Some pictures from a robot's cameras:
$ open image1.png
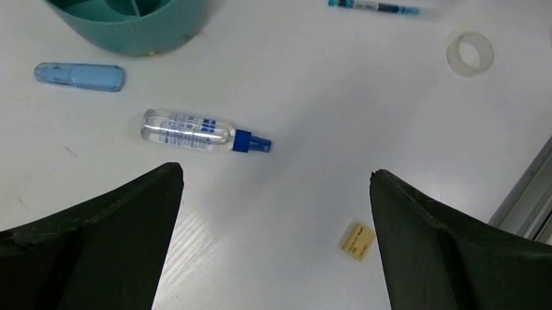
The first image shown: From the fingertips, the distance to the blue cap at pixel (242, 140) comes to 226 millimetres.
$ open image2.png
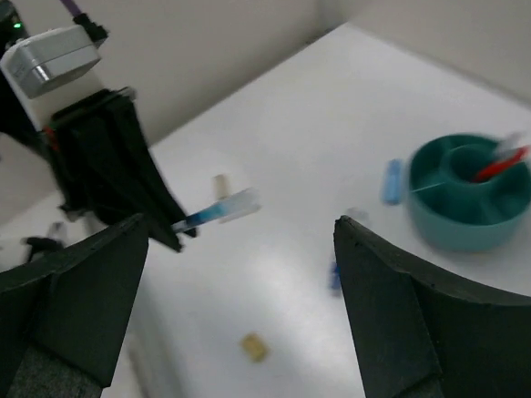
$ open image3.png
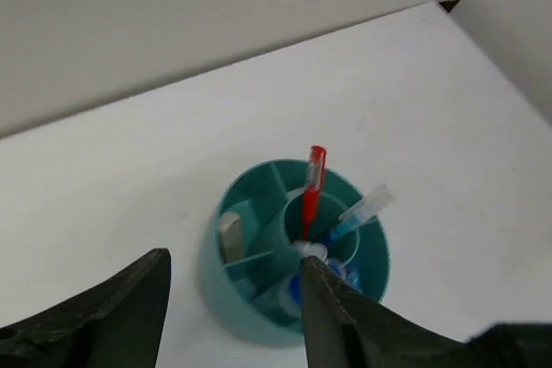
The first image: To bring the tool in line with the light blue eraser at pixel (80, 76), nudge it left.
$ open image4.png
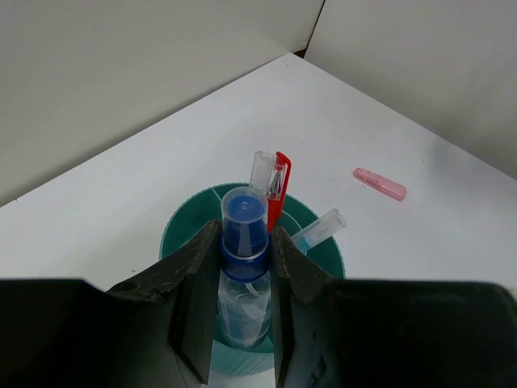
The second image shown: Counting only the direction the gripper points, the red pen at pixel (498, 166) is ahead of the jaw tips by 199 millimetres.
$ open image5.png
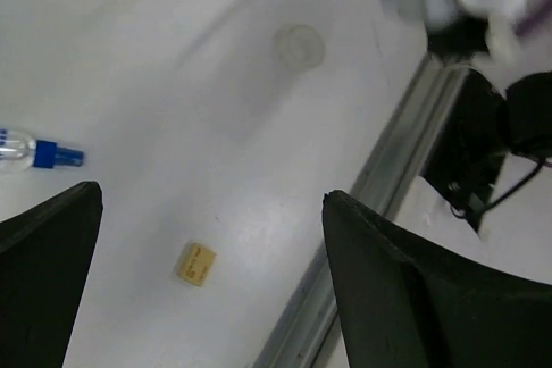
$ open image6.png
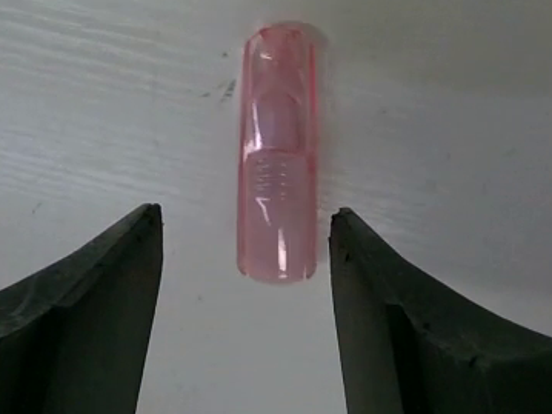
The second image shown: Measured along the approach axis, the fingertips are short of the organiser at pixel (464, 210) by 186 millimetres.
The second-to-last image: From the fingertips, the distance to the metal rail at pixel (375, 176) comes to 410 millimetres.
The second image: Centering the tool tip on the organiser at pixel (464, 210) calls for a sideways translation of 280 millimetres to the right.
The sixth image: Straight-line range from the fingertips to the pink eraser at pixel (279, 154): 40 millimetres.
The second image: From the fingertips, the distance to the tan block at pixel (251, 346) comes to 407 millimetres.
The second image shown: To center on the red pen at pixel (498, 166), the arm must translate right.
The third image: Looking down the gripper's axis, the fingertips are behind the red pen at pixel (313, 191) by 127 millimetres.
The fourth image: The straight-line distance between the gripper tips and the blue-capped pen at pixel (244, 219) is 35 millimetres.
